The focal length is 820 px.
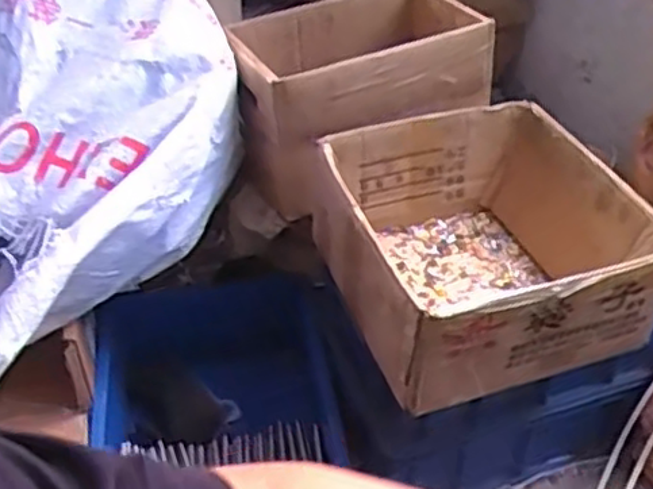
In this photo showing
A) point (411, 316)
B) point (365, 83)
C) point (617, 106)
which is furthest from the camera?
point (617, 106)

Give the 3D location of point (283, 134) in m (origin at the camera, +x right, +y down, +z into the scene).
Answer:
(-0.054, -0.137, 1.020)

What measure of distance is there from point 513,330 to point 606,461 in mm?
453

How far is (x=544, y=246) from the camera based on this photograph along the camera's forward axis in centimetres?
98.5

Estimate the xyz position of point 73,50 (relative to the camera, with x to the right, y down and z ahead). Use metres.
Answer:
(-0.301, -0.231, 0.976)

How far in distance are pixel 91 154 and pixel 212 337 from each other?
0.355 metres

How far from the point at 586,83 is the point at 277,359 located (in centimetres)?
89.7

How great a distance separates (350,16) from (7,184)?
1.798ft

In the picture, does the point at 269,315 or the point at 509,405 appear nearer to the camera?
the point at 509,405

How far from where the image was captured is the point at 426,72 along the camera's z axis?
1.022 m

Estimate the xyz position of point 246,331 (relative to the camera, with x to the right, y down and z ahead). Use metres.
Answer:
(-0.113, 0.124, 1.164)

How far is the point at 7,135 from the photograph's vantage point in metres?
0.901

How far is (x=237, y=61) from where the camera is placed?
101.4cm

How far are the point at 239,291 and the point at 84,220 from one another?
38.7 centimetres

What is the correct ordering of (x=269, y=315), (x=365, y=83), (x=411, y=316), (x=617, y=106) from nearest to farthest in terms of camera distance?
1. (x=411, y=316)
2. (x=365, y=83)
3. (x=269, y=315)
4. (x=617, y=106)

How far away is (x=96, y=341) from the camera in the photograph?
1123mm

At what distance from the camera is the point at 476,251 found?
3.268 feet

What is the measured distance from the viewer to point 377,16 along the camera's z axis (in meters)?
1.196

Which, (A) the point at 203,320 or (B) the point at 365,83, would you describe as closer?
(B) the point at 365,83

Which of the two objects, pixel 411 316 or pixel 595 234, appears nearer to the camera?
pixel 411 316

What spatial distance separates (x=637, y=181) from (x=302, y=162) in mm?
530

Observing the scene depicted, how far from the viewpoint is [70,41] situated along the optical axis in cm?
97.3

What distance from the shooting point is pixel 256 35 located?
114.9 centimetres
